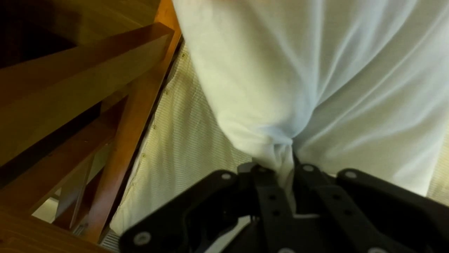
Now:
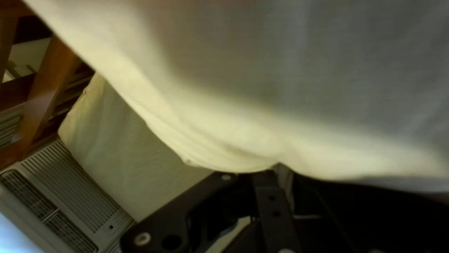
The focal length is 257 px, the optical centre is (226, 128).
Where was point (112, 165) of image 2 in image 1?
hidden
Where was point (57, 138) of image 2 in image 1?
[109, 231]
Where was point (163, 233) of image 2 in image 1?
on the gripper
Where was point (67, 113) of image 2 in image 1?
[118, 206]
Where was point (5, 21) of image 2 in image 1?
[89, 158]
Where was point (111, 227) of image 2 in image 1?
out of view
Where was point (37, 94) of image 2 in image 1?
[99, 200]
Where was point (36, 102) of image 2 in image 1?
[99, 207]
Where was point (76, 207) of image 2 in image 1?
out of view
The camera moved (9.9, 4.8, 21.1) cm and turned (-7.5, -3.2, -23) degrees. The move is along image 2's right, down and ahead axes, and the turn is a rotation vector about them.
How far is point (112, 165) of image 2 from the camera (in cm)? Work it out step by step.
In image 1: hidden, so can't triangulate
Depth ≈ 89.2 cm
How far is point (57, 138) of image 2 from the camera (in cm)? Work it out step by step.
In image 1: (109, 231)
Lens distortion: small
With the camera's turn undone = (109, 231) rotated by (7.5, 3.2, 23) degrees = (106, 145)
Shift in x = 106 - 57 = 49 px
Pixels from centre = 106 - 226 = -120 px
Depth = (focal length * move right - pixels from centre * move ahead) / shift = (257 * 9.9 - (-120) * 21.1) / 49 = (2544.3 - (-2532)) / 49 = 5076.3 / 49 = 103.6 cm
